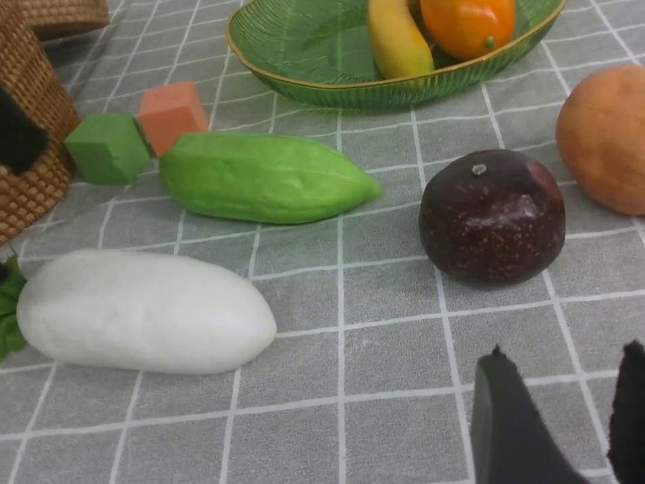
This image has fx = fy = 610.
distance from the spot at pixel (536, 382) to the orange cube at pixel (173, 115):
28 centimetres.
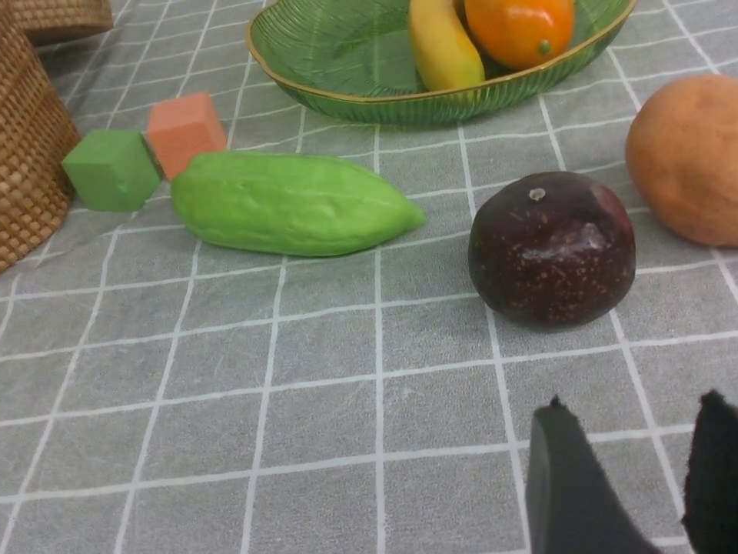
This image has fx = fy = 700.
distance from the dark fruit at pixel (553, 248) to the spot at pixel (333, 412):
10 centimetres.
